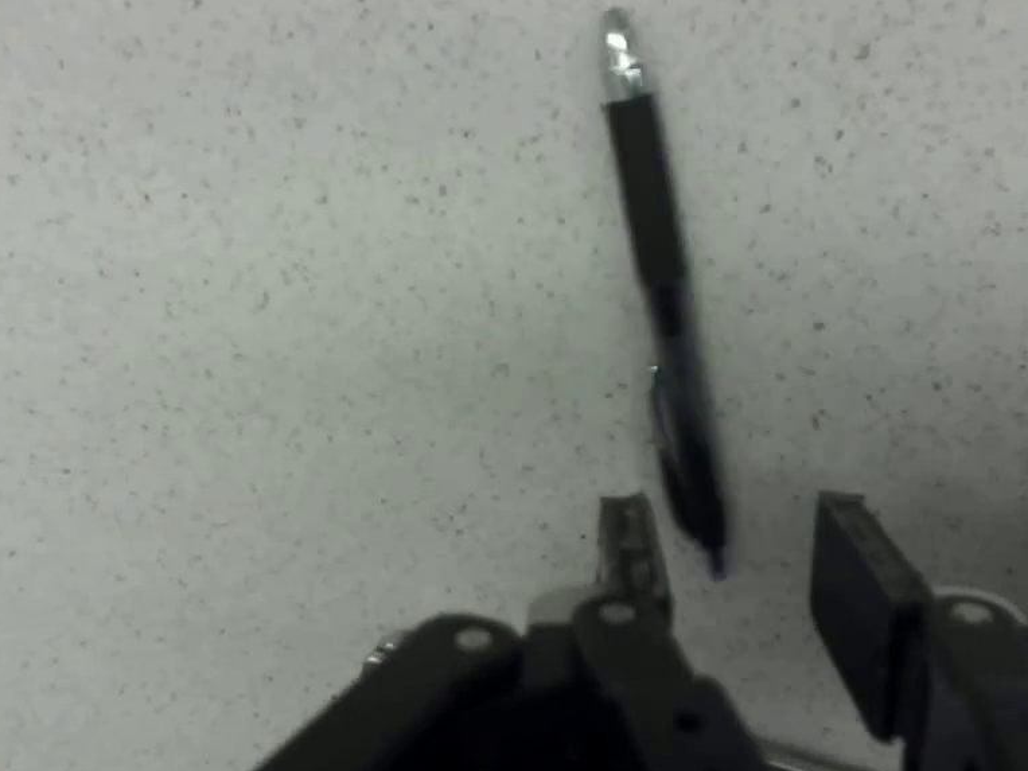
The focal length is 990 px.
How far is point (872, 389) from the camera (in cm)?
24.2
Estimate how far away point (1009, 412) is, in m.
0.24
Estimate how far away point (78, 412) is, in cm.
29.0
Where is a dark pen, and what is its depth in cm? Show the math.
Position in the image: (684, 439)
Opposite edges: (621, 10), (699, 543)
Size in pixels = √((699 - 621)² + (543 - 10)²) = 539 px
True size ≈ 13.4 cm
Depth = focal length × true size / size in pixels = 990 × 13.4 / 539 = 24.6 cm
